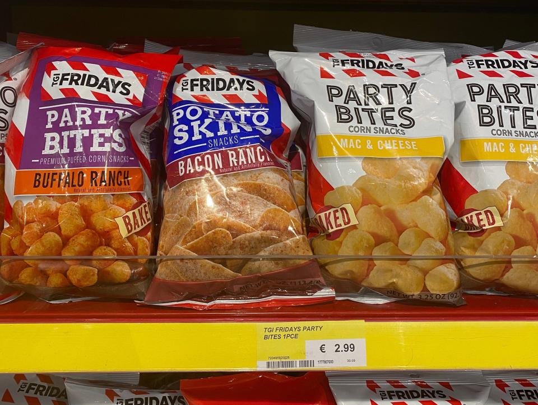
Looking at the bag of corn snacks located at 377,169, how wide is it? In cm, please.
Approx. 13.4 cm.
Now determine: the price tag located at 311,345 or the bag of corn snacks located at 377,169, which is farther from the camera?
The bag of corn snacks.
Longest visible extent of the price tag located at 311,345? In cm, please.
Approx. 8.7 cm.
